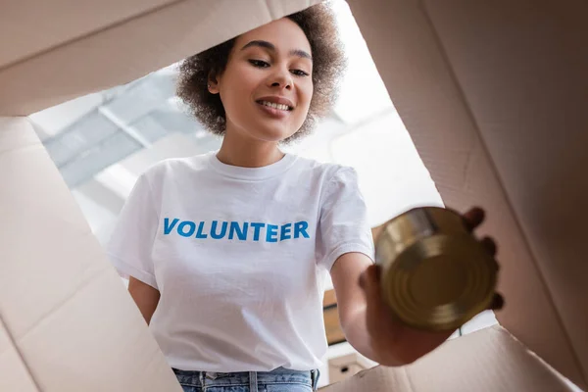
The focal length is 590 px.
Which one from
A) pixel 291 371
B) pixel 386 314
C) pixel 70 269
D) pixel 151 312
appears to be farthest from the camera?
pixel 151 312

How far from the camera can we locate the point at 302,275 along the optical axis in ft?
2.74

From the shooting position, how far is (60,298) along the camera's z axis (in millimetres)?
616

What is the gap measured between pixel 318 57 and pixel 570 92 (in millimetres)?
693

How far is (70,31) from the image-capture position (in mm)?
533

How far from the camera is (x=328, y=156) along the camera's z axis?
225 cm

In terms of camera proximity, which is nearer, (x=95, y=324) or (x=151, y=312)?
(x=95, y=324)

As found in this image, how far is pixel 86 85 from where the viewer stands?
0.61m

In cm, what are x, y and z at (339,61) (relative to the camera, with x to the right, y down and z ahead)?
(9, -26, 114)

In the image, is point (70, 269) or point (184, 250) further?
point (184, 250)

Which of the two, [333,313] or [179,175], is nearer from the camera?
[179,175]

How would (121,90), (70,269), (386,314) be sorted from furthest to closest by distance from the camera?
(121,90), (70,269), (386,314)

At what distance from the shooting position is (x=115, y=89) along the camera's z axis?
1.69 m

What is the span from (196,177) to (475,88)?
53 centimetres

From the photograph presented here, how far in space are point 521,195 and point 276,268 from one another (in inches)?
15.4

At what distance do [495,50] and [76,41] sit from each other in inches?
14.5

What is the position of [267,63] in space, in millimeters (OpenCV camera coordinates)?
(-38, -189, 844)

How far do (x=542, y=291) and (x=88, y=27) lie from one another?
0.48m

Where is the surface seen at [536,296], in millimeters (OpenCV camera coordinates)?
(230, 95, 563)

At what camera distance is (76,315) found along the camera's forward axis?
63cm

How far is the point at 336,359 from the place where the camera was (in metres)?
1.96

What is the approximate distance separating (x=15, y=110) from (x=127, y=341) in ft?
0.93

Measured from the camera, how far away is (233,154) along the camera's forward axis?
95cm
